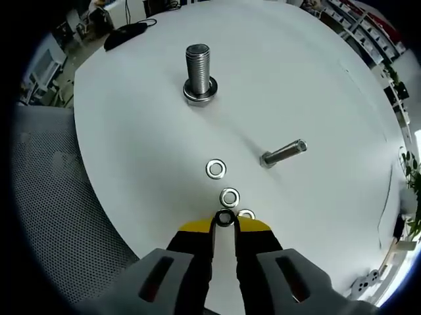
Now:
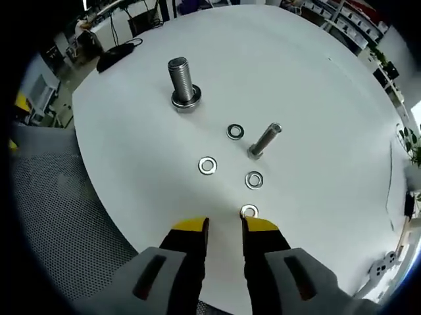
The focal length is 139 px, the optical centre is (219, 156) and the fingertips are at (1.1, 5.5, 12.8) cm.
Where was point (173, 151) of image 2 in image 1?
[179, 149]
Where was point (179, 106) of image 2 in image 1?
[192, 99]
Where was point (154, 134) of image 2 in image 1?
[160, 127]
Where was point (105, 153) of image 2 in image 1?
[104, 141]
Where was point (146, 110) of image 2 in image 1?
[153, 98]
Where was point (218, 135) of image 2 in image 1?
[231, 136]
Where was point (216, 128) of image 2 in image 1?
[229, 128]
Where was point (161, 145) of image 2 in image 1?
[167, 140]
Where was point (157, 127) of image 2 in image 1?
[164, 119]
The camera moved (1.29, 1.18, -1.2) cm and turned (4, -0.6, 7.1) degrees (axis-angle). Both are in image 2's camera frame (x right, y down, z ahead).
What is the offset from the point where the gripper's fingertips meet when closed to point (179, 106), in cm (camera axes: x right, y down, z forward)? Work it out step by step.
Match in image 1: (192, 99)
Lens distortion: small
Corrected for the turn = (192, 99) rotated by (-4, 0.6, -7.1) degrees = (188, 114)
Disparity in x = 188 - 179 = 9 px, too small to triangulate
Depth by eye ≈ 14.7 cm
Right of the camera ≈ -4.5 cm
Down from the camera ≈ -5.8 cm
From the fingertips = (right, down, depth) - fingertips = (-4.5, -5.8, 14.7) - (1.1, 5.5, 12.8) = (-5.6, -11.3, 1.9) cm
Is that point where the fingertips would close? no
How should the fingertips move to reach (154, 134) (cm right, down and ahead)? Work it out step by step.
Match in image 1: (160, 127)
Lens distortion: small
Corrected for the turn = (160, 127) rotated by (-4, 0.6, -7.1) degrees = (160, 144)
Disparity in y = 144 - 134 = 10 px
Pixels from centre = 144 - 156 = -12 px
Depth = (focal length × move down - pixels from centre × move ahead) / disparity = (139 × 1.18 - (-12) × (-1.2)) / 10 = (164.02 - 14.4) / 10 = 149.62 / 10 = 15.0 cm
Right of the camera ≈ -7.7 cm
Down from the camera ≈ -2.6 cm
From the fingertips = (right, down, depth) - fingertips = (-7.7, -2.6, 15.0) - (1.1, 5.5, 12.8) = (-8.8, -8.1, 2.2) cm
Is that point where the fingertips would close? no
